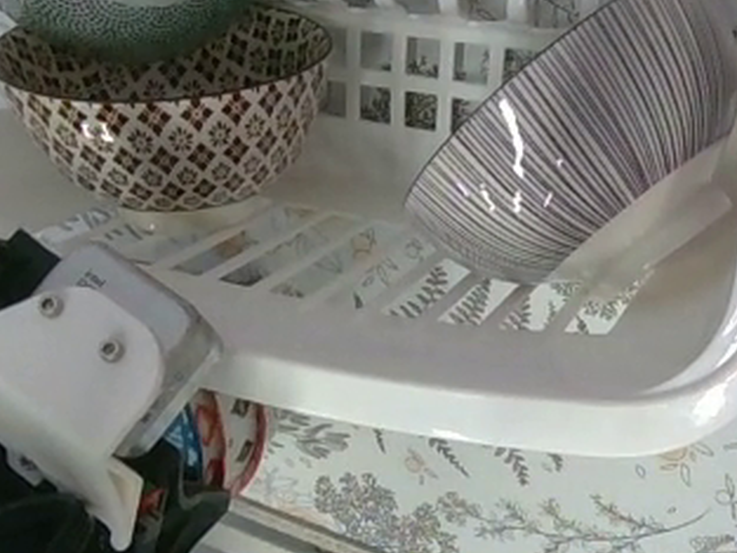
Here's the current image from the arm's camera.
Question: Please, the length of the striped bowl at (622, 100) (inches)?
Answer: 4.0 inches

Question: Give your best guess for how wide the striped bowl at (622, 100) is. (Unit: inches)
Answer: 1.8 inches

Question: what is distance between the white dish rack at (347, 318) and the brown-diamond bowl at (194, 130)
(Unit: inches)
Answer: 3.1 inches

